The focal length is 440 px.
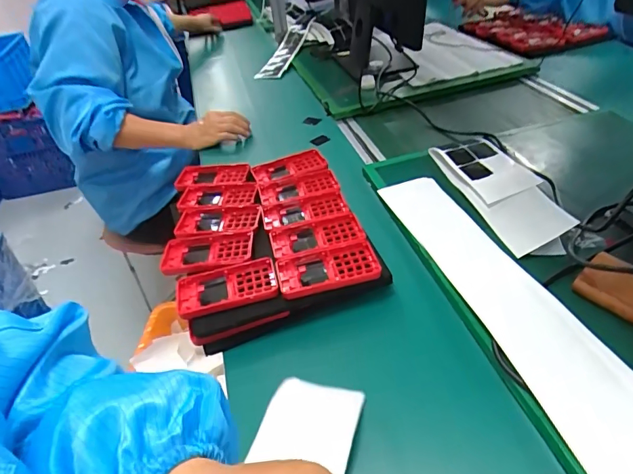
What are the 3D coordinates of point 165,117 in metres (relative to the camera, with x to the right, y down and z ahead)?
(-0.366, -0.290, 1.073)

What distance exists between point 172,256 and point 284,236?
16.0 centimetres

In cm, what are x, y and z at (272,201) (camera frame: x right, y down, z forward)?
(-6.9, -5.5, 68.8)

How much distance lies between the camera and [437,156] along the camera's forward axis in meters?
0.780

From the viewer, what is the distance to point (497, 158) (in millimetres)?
705

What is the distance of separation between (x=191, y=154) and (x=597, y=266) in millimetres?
835

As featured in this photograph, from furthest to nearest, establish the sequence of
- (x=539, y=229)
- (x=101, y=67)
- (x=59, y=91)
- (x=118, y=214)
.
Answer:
(x=118, y=214) > (x=101, y=67) > (x=59, y=91) > (x=539, y=229)

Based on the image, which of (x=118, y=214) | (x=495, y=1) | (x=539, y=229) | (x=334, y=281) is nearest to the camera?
(x=334, y=281)

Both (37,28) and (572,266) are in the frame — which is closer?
(572,266)

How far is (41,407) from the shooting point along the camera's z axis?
24.3 cm

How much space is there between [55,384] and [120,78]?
36.18 inches

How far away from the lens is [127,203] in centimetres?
111.8

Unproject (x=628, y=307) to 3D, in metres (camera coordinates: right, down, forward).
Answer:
(0.326, 0.073, 0.463)

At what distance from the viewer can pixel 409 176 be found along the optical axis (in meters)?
0.727

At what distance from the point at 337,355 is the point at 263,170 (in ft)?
1.174

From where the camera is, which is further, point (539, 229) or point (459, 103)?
point (459, 103)

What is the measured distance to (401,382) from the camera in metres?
0.548

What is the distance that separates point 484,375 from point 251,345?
28.4cm

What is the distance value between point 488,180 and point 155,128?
74.8 cm

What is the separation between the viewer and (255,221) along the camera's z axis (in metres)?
0.659

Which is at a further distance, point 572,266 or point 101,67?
point 101,67

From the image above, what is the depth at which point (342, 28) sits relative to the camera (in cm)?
135.9

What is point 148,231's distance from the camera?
1.193 meters
